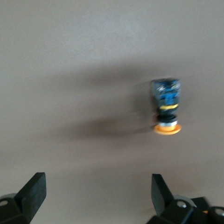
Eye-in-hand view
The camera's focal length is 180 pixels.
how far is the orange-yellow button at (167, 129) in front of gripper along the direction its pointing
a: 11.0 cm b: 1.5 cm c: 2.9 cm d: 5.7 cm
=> a: 11.0 cm
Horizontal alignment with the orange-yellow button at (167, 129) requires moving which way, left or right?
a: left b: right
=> b: right
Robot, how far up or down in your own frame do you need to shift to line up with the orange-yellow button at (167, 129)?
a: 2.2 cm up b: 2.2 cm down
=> a: 2.2 cm up
